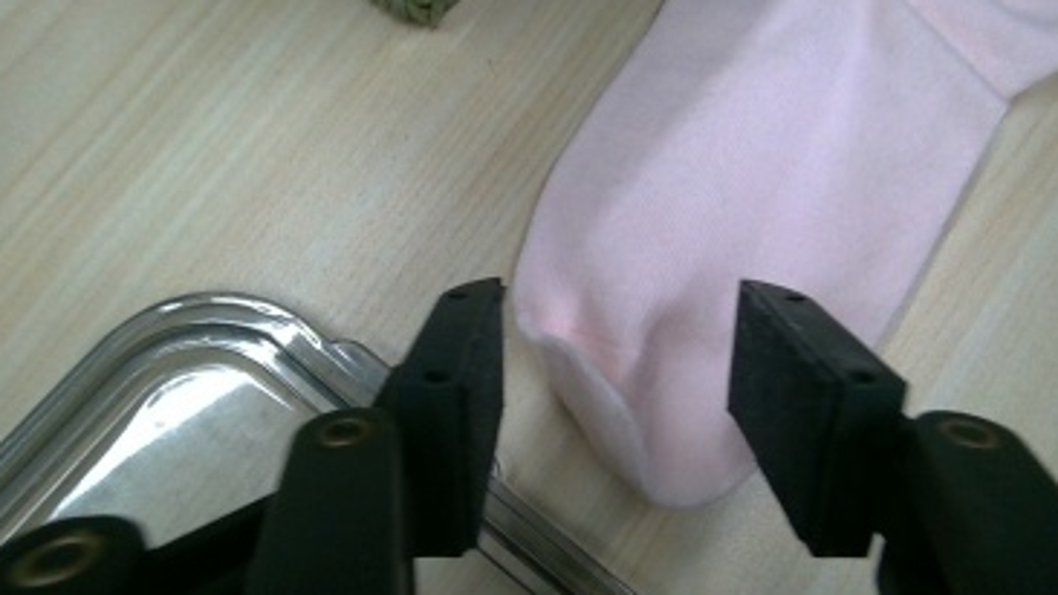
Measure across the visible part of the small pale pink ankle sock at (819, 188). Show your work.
Real size ≈ 8.0 cm
Opposite edges: (636, 50), (920, 264)
Size in the image = √((920 - 636)² + (264 - 50)²) = 356 px
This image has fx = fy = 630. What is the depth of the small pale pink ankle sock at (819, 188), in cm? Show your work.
Distance from the camera = focal length · real size / size in the image = 630 · 8.0 / 356 = 14.2 cm
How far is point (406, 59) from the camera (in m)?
0.141
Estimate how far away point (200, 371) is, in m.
0.128
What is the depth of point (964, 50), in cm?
14.7
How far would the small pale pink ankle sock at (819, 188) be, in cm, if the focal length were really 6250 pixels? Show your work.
Distance from the camera = focal length · real size / size in the image = 6250 · 8.0 / 356 = 140.4 cm
